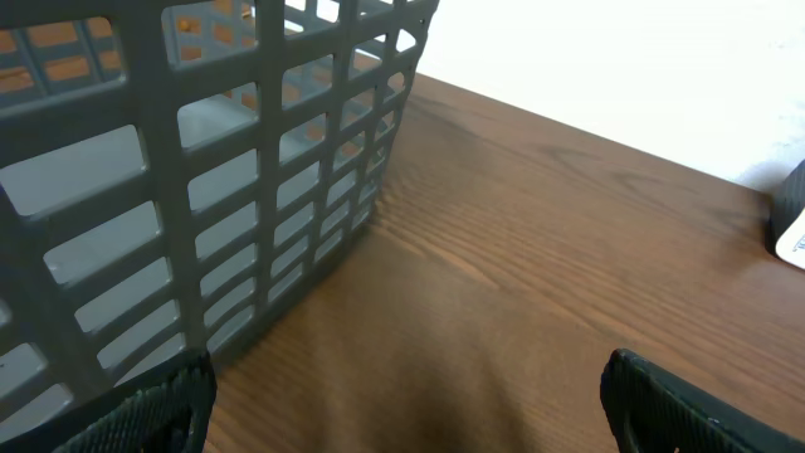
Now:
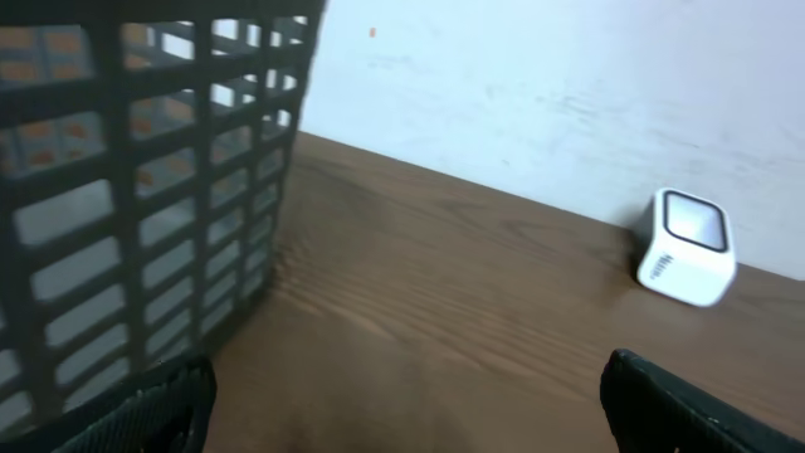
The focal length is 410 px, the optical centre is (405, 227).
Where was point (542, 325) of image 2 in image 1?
[656, 289]
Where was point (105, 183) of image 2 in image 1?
[255, 91]
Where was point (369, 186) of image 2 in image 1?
[466, 126]
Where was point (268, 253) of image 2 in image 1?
[376, 187]
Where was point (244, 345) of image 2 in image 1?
[347, 277]
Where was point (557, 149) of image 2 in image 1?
[687, 92]
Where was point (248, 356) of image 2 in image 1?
[351, 289]
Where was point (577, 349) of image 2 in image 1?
[697, 319]
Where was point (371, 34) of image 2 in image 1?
out of view
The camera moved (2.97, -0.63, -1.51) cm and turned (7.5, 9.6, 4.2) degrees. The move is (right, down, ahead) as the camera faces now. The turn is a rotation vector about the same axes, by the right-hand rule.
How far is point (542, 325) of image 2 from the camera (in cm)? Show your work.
In image 1: (656, 289)
Lens distortion: small
Without the rotation = (656, 289) rotated by (-7.5, -9.6, -4.2) degrees = (580, 322)
Shift in x = 580 - 542 = 38 px
Pixels from centre = 580 - 405 = 175 px
Depth = (focal length * move right - pixels from centre * move ahead) / shift = (410 * 2.97 - 175 * (-1.51)) / 38 = (1217.7 - (-264.25)) / 38 = 1481.95 / 38 = 39.0 cm
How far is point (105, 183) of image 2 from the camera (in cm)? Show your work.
In image 1: (255, 91)
Lens distortion: small
Without the rotation = (255, 91) rotated by (-7.5, -9.6, -4.2) degrees = (170, 154)
Shift in x = 170 - 105 = 65 px
Pixels from centre = 170 - 405 = -235 px
Depth = (focal length * move right - pixels from centre * move ahead) / shift = (410 * 2.97 - (-235) * (-1.51)) / 65 = (1217.7 - 354.85) / 65 = 862.85 / 65 = 13.3 cm
